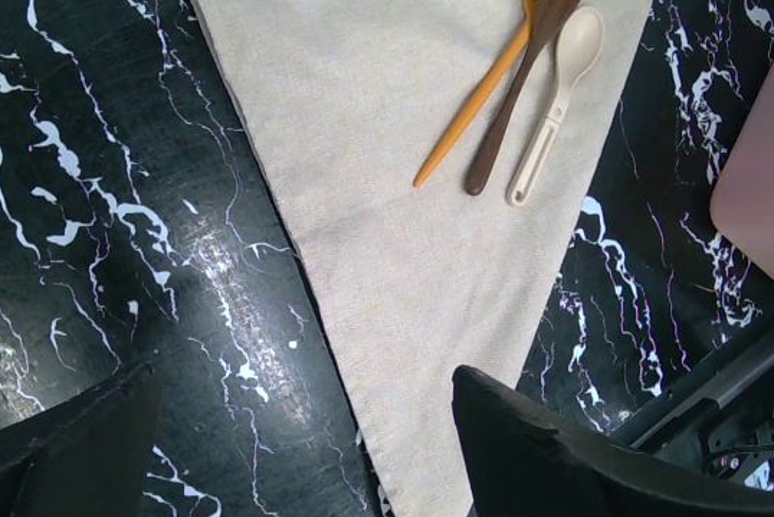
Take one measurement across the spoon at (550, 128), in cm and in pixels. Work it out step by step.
Actual size ~ 13.4 cm
Opposite edges: (527, 200), (592, 7)
Size in pixels = sqrt((592 - 527)**2 + (200 - 7)**2) = 204 px
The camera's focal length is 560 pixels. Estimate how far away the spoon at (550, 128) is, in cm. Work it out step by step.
Depth = focal length * actual size / size in pixels = 560 * 13.4 / 204 = 36.8 cm
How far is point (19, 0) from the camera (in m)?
0.251
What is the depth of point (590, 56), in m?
0.361
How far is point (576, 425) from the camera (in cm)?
10.0
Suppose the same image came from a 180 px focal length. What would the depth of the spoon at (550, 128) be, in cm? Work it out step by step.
Depth = focal length * actual size / size in pixels = 180 * 13.4 / 204 = 11.8 cm
